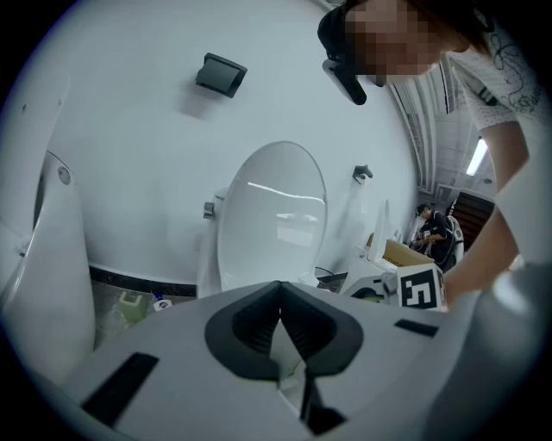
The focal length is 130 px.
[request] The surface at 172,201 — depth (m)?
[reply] approximately 0.442 m
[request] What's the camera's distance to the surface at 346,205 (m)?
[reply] approximately 0.989 m
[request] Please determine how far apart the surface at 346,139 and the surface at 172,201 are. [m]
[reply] approximately 1.095 m
